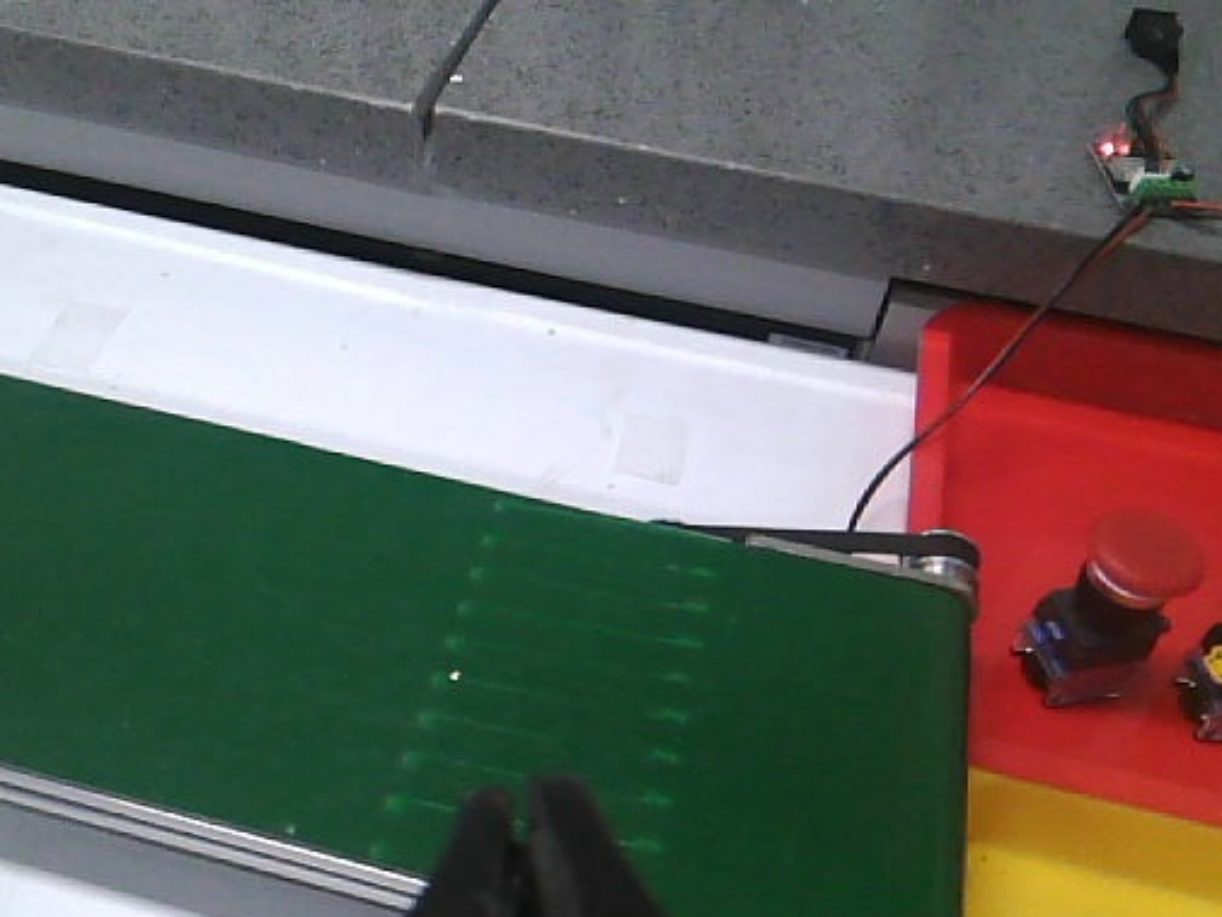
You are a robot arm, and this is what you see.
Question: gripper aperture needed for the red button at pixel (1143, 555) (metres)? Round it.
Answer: 0.04 m

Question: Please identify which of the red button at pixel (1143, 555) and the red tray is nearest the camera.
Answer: the red button

